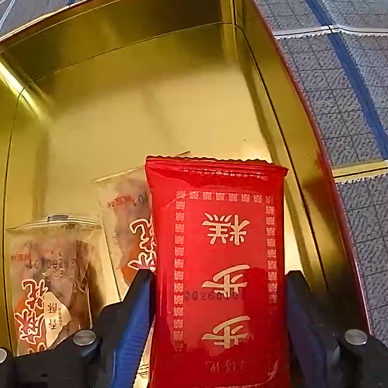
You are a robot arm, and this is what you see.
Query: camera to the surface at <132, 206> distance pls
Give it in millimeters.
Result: 139 mm.
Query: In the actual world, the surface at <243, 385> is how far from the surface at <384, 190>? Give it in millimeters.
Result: 119 mm.
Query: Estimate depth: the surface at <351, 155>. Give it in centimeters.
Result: 15.0 cm.
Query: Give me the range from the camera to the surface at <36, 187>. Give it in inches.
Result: 7.0 in.
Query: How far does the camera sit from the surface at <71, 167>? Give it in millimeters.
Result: 177 mm.
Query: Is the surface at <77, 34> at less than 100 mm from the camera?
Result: No.
